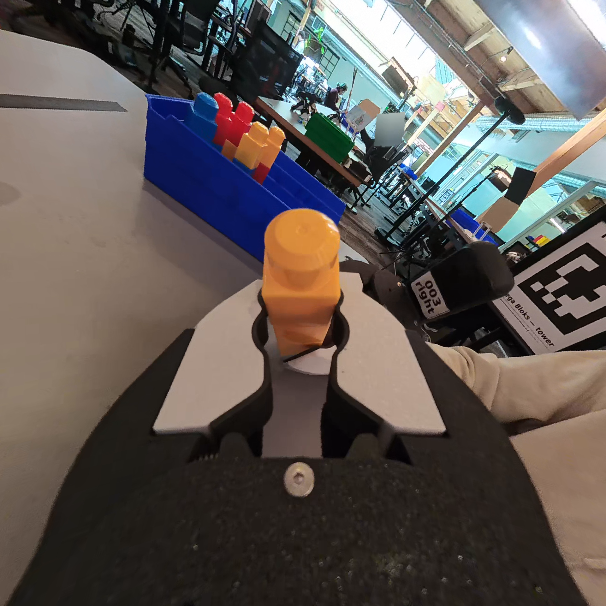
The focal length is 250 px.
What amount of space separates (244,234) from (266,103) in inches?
57.07

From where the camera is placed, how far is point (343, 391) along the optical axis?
0.231 feet

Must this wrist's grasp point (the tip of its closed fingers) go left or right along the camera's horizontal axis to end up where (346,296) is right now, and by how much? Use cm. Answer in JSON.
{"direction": "right", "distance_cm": 2.0}

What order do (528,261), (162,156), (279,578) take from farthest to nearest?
(528,261) → (162,156) → (279,578)

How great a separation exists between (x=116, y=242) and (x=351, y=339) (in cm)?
29.3

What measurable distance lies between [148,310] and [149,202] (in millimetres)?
181

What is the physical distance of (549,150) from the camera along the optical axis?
13.903ft

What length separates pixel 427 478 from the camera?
49 mm

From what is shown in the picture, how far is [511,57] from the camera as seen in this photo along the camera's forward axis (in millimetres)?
4344

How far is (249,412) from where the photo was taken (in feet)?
0.224

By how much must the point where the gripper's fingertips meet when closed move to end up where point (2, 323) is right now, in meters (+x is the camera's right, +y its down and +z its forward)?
(-0.207, 0.023, 0.033)

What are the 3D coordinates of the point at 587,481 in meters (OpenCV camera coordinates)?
(0.352, 0.221, 0.315)

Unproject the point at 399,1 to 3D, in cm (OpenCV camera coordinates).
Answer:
(174.2, -542.4, 457.8)

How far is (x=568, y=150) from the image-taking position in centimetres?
301.1

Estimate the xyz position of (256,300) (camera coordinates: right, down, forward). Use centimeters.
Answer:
(-2.0, -0.1, 11.0)

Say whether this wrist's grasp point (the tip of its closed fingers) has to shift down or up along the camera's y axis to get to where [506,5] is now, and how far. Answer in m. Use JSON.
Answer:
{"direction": "up", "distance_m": 3.089}

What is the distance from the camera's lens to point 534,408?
1.347 feet

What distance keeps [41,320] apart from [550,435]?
1.997ft

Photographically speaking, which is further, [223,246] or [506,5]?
[506,5]

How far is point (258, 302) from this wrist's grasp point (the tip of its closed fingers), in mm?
40

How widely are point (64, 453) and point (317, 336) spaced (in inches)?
6.65

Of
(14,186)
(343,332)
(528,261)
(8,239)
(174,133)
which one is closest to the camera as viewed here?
(343,332)

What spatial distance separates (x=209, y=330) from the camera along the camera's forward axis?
92mm

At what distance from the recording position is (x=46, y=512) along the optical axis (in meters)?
0.137

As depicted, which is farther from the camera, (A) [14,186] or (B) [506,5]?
(B) [506,5]

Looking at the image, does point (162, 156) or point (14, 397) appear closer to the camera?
point (14, 397)

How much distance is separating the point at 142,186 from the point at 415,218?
5048 millimetres
